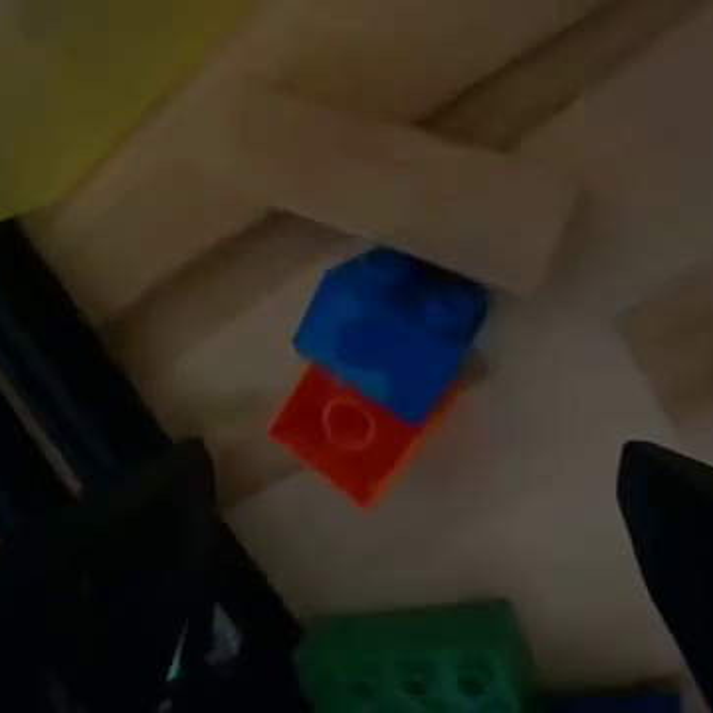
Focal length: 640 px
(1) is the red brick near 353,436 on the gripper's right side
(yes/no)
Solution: No
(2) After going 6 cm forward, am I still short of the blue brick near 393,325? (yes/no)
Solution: No
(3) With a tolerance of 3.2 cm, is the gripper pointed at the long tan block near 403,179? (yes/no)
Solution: No
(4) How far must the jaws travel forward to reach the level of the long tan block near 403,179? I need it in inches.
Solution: 1.7 in
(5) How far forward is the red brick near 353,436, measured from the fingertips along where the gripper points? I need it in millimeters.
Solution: 36 mm
